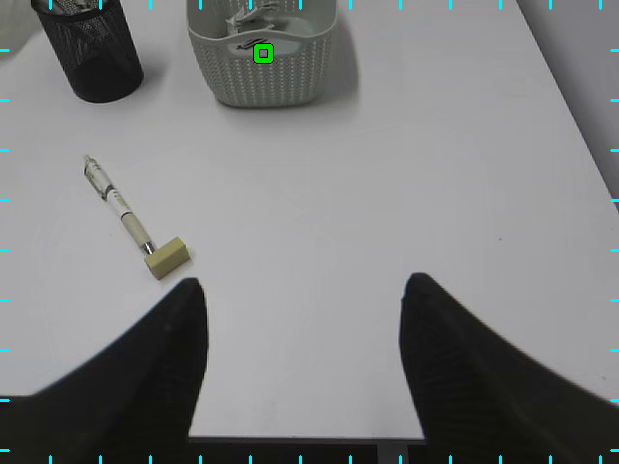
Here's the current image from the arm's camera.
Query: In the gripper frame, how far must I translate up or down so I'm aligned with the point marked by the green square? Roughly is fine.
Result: up by 0.03 metres
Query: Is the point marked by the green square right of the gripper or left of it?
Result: left
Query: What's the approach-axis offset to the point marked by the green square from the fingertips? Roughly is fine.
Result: ~0.36 metres
